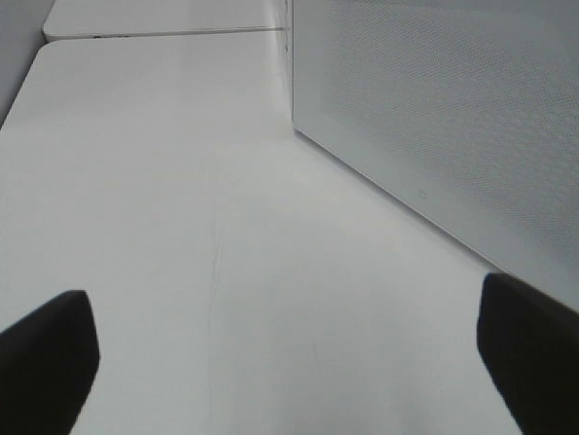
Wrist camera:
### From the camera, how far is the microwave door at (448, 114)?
Around 0.365 metres.

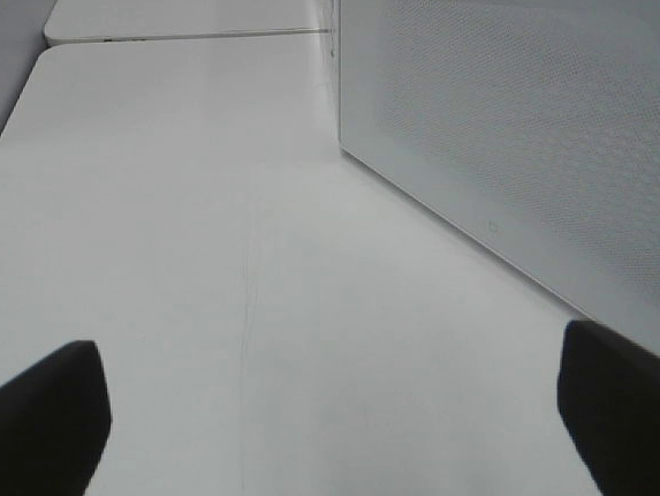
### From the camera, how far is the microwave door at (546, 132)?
Around 0.351 metres.

